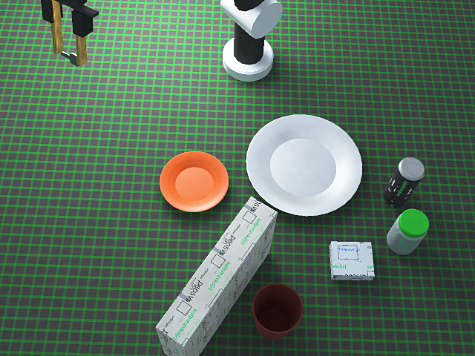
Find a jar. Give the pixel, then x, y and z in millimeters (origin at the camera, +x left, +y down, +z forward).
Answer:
(407, 231), at (-327, 103, 1174)

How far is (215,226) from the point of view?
127.8 cm

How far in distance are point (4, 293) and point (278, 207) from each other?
0.574m

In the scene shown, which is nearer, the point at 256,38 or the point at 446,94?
the point at 256,38

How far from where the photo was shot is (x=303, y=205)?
1.295m

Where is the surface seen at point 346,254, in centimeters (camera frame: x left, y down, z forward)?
(-21.8, 15.4, 122.8)

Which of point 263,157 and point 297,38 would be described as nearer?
point 263,157

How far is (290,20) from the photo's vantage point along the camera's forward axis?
61.04 inches

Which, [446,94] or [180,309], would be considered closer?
[180,309]

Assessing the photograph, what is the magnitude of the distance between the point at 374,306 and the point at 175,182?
0.485 metres

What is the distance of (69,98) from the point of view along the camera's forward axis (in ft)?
4.655

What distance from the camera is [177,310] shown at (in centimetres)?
99.2

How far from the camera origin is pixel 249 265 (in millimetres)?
1121

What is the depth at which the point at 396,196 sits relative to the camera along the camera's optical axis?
1.267 metres

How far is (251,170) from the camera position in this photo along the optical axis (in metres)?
1.323

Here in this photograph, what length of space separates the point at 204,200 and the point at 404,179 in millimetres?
413

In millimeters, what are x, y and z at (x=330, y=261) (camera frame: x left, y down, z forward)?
(-190, 170, 1245)

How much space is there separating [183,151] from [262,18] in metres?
0.334

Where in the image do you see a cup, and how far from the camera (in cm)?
(277, 311), 119.4 cm
